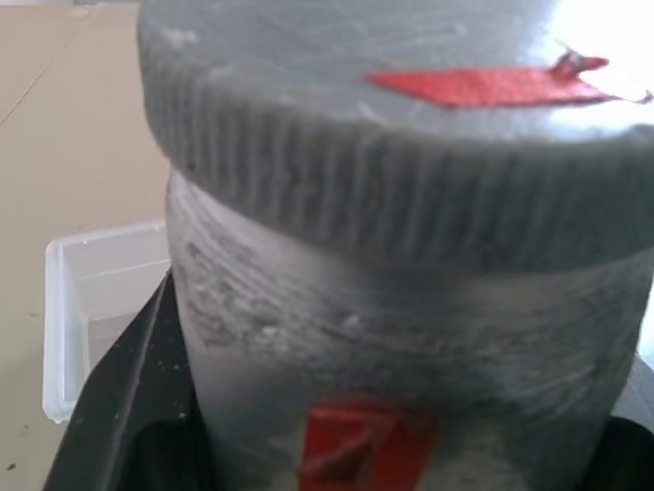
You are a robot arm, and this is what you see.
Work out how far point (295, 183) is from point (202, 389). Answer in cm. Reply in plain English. Taking depth into account, point (295, 183) and point (202, 389) are 2.5 cm apart.
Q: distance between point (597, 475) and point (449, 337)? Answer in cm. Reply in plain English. A string stretched from point (597, 475) to point (449, 337) would measure 2.6 cm.
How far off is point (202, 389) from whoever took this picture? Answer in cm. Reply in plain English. Point (202, 389) lies at roughly 6.1 cm from the camera.
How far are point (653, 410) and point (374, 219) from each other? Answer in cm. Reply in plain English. The distance separating point (653, 410) and point (374, 219) is roughly 4.0 cm.
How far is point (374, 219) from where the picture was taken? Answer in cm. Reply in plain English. From the lens, point (374, 219) is about 5.2 cm away.
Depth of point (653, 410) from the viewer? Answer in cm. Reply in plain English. Measured from the camera, point (653, 410) is 6.6 cm away.
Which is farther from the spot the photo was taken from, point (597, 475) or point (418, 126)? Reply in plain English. Between point (418, 126) and point (597, 475), the one that lies farther from the camera is point (597, 475).
